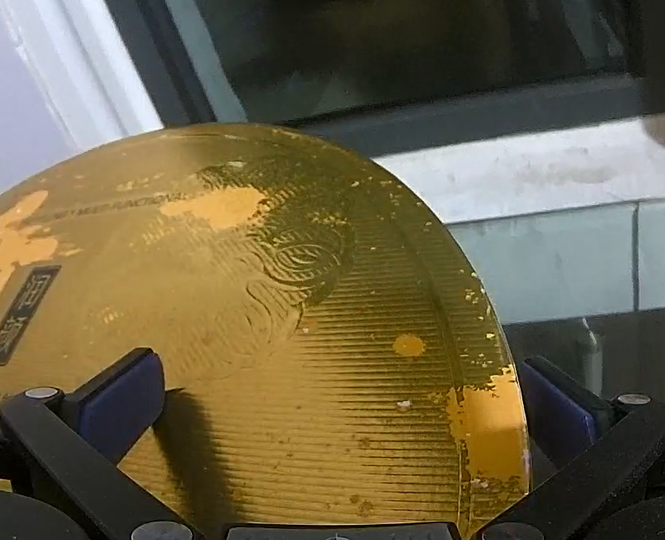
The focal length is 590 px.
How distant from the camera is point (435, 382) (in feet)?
0.385

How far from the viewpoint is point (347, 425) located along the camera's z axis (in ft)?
0.390

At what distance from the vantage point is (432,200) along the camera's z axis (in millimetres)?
482

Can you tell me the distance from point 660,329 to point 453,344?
0.279 m

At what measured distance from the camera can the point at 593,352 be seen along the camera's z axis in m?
0.342

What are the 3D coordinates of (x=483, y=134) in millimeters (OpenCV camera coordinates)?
(133, -119, 505)

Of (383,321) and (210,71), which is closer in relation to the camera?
(383,321)

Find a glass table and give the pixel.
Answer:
[651,270]

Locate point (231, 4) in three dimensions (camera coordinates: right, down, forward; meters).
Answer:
(-0.092, -0.236, 0.493)

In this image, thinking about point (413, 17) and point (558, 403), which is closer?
point (558, 403)

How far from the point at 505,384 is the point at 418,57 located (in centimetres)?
43.3

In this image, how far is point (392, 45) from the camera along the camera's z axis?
48.8 centimetres

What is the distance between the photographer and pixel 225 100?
22.18 inches

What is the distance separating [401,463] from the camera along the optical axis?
0.109 metres

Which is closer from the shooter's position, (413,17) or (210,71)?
(413,17)

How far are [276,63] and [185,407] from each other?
0.447m

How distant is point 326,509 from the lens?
109 mm

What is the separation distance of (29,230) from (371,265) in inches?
5.72
